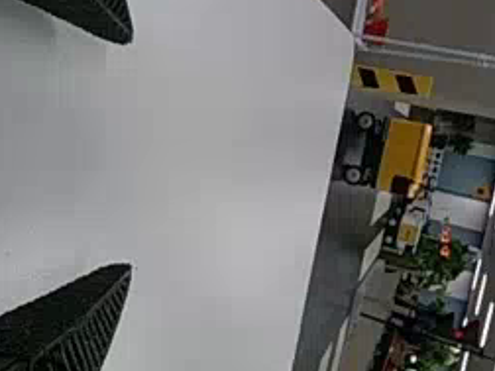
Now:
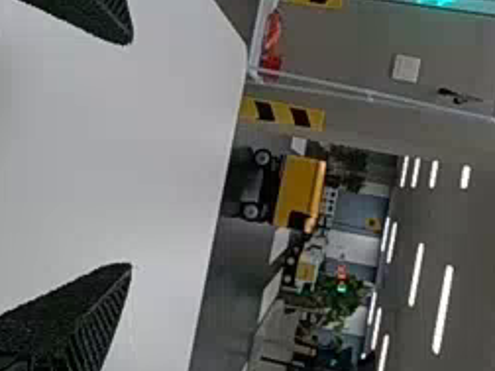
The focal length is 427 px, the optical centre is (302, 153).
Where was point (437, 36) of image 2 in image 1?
out of view
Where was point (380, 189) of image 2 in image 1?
[490, 150]
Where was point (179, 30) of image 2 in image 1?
[283, 45]
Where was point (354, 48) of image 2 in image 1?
[469, 6]
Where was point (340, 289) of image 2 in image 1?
[444, 253]
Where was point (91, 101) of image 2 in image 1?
[196, 145]
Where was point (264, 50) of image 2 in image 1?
[368, 14]
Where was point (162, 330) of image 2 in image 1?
[268, 333]
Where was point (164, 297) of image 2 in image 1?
[269, 303]
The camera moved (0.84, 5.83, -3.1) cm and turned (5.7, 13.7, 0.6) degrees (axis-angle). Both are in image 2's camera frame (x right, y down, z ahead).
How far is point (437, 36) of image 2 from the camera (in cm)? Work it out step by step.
Same point in image 1: out of view, so can't triangulate
Depth by eye: about 213.3 cm
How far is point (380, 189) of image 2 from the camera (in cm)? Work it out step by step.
Same point in image 1: (490, 150)
Lens distortion: small
Corrected for the turn = (490, 150) rotated by (-5.7, -13.7, -0.6) degrees = (378, 190)
Disparity in x = 378 - 380 = -2 px, too small to triangulate
Depth by eye: about 1278.6 cm
